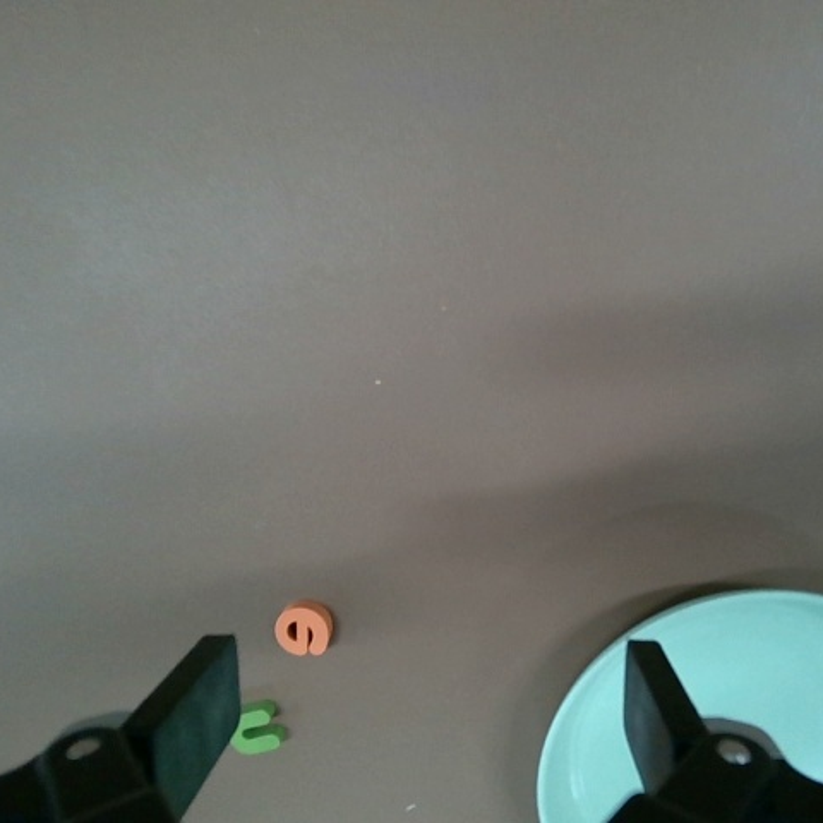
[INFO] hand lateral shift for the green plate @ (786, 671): Right: 15.5 cm.
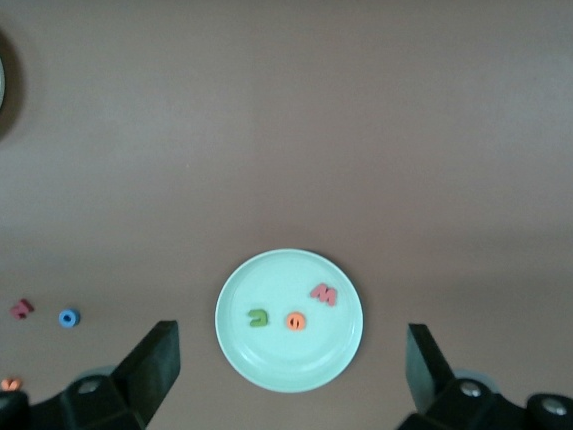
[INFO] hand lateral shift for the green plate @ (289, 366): Left: 3.0 cm.
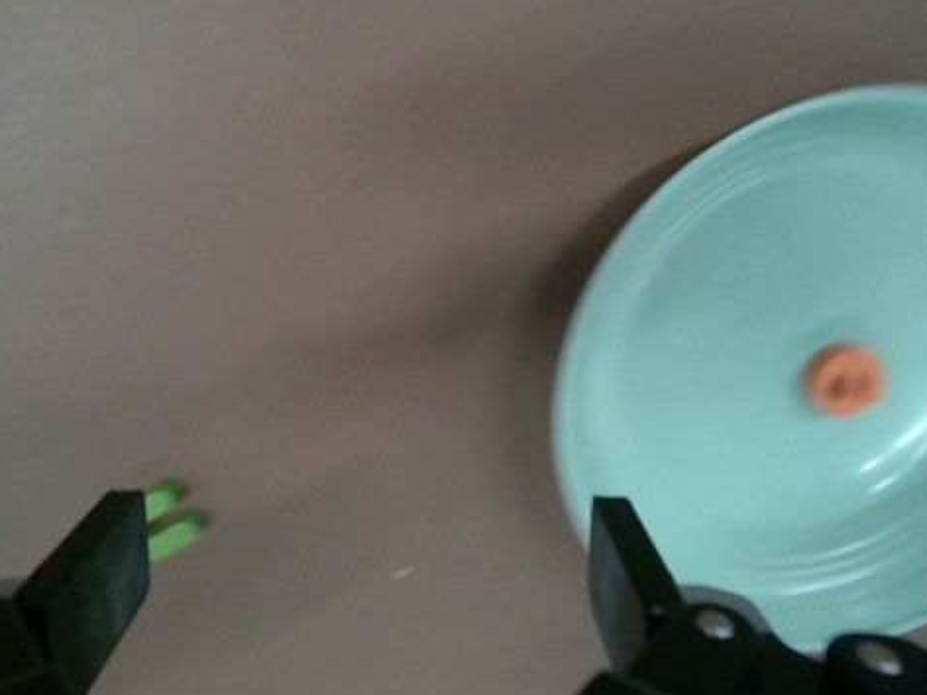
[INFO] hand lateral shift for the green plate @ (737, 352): Right: 11.9 cm.
